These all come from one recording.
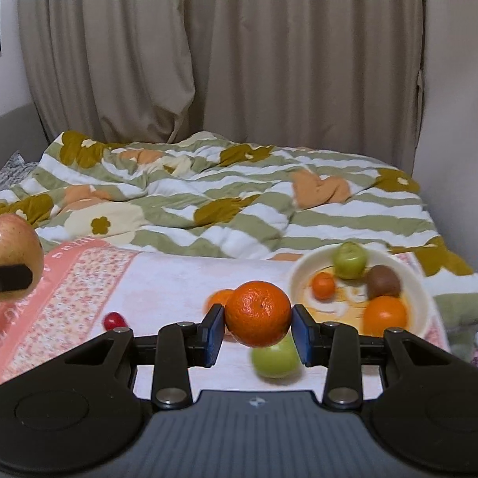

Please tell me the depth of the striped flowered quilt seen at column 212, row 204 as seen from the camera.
891 mm

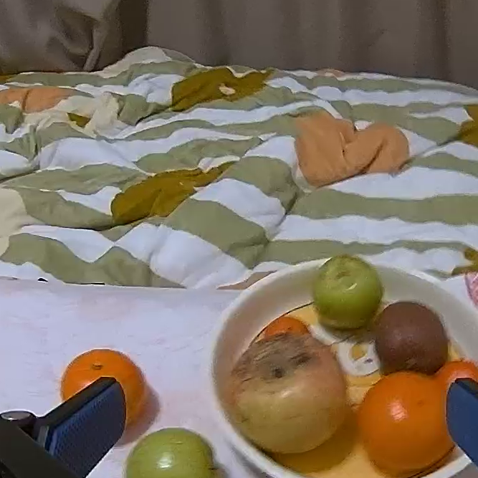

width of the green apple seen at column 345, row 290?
51 mm

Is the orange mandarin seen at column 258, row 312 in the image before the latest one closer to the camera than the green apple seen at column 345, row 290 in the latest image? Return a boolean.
True

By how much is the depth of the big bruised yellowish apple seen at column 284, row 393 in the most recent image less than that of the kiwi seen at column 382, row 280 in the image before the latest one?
77 mm

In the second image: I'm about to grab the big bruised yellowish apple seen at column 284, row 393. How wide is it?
68 mm

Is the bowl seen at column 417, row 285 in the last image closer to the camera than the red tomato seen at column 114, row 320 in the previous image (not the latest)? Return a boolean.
False

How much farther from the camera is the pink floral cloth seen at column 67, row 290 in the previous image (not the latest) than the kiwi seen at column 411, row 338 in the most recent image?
56 mm

